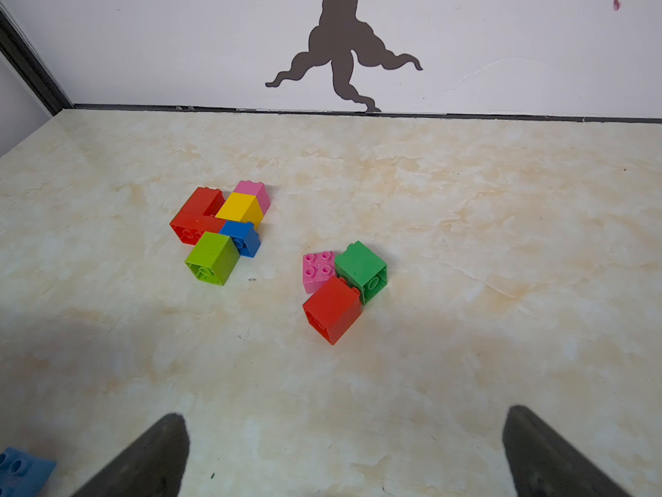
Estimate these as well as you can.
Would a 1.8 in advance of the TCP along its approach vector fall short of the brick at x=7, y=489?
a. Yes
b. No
a

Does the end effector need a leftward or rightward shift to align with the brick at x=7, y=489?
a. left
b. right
a

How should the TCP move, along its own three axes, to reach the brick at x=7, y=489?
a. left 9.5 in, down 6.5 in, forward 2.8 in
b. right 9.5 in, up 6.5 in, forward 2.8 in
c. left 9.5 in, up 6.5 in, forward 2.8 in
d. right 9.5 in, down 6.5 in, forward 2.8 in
a

